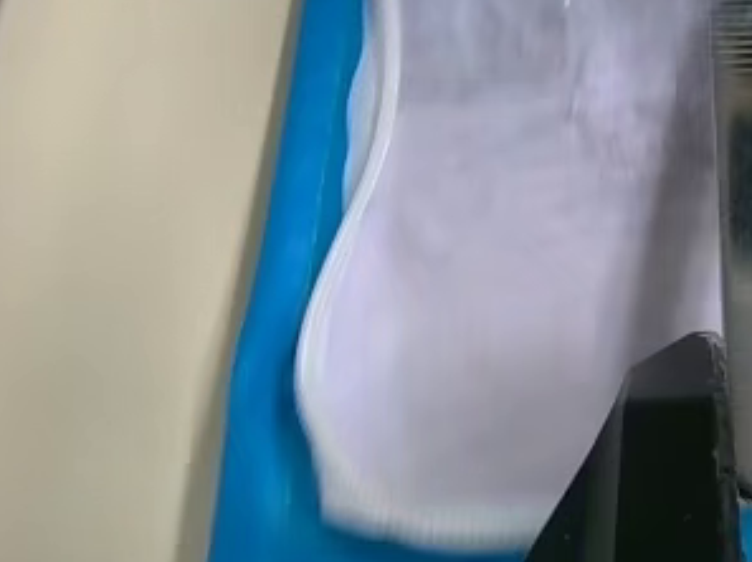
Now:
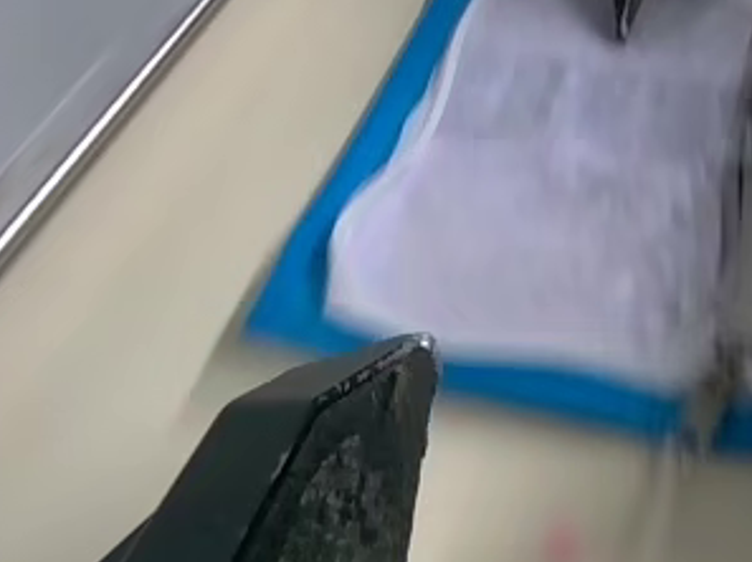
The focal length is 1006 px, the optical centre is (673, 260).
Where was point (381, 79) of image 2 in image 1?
[290, 19]
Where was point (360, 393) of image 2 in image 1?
on the gripper
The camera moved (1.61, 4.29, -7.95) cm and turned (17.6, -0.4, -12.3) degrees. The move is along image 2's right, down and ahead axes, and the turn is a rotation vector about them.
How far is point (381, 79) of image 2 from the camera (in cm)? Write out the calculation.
In image 1: (290, 19)
Lens distortion: small
With the camera's turn undone = (290, 19) rotated by (-17.6, 0.4, 12.3) degrees = (337, 258)
Disparity in y = 258 - 79 = 179 px
Pixels from centre = 258 - 260 = -2 px
Depth = (focal length * move down - pixels from centre * move ahead) / disparity = (1006 * 4.29 - (-2) * (-7.95)) / 179 = (4315.74 - 15.9) / 179 = 4299.84 / 179 = 24.0 cm
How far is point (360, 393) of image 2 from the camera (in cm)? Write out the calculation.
In image 1: it moves with the camera, so can't triangulate
Estimated depth ≈ 8.1 cm
